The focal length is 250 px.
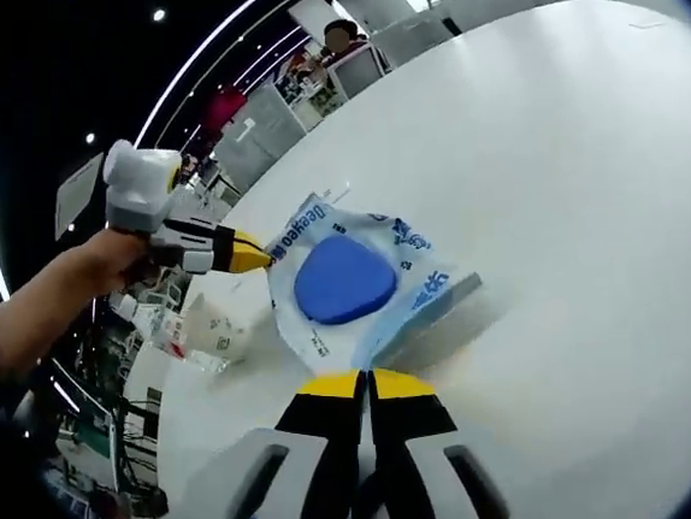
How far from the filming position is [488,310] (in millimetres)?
145

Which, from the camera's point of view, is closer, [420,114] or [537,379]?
[537,379]

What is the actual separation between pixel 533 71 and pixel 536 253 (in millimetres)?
346

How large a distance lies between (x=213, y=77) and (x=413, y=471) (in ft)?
19.908

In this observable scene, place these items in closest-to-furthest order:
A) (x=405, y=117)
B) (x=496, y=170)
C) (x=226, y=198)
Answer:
1. (x=496, y=170)
2. (x=405, y=117)
3. (x=226, y=198)

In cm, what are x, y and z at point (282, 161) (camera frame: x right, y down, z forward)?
(-22.9, -34.6, 84.2)

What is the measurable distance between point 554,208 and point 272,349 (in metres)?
0.310

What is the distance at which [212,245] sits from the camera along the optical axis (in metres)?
0.222

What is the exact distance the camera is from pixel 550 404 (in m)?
0.087

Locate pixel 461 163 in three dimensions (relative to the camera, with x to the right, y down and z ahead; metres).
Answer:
(0.121, -0.102, 0.235)

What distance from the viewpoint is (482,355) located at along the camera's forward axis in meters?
0.132

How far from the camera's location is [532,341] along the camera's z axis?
0.114m

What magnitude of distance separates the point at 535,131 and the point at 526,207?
110 mm

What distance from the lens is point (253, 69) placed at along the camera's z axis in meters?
4.016

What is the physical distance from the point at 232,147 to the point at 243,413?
1105mm

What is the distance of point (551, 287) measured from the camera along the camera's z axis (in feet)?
0.394

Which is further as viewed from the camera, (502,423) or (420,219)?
(420,219)

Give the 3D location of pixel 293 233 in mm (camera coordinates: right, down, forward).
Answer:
(-56, -28, 268)

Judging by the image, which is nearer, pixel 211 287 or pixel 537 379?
pixel 537 379

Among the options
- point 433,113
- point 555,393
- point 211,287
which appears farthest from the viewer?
point 211,287

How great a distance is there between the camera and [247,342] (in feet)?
1.028

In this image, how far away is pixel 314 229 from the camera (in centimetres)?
25.3

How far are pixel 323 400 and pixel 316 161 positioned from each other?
21.84 inches
